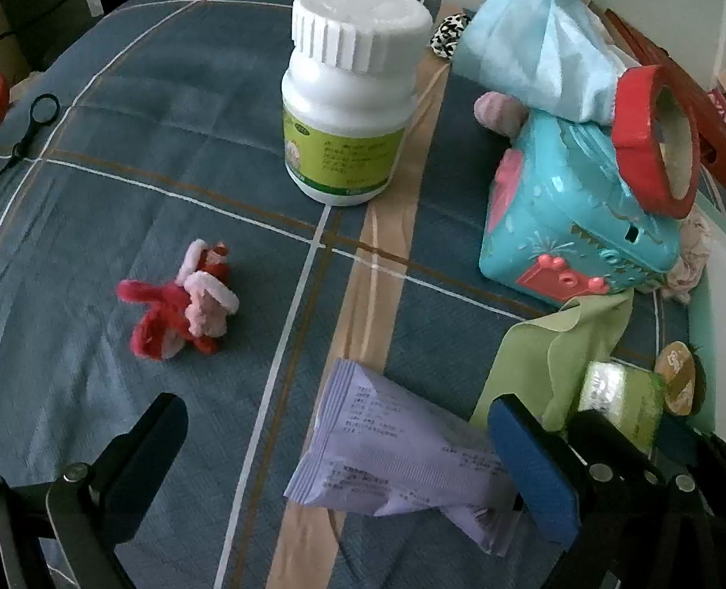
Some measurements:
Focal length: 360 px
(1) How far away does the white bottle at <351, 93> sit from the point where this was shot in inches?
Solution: 4 in
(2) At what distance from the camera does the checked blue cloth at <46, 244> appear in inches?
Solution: 5 in
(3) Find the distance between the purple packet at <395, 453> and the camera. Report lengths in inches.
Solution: 5 in
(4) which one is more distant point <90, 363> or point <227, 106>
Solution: point <227, 106>
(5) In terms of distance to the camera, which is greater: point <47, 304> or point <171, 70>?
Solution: point <171, 70>
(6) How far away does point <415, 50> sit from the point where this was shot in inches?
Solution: 4 in
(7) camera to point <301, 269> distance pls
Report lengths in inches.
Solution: 6 in
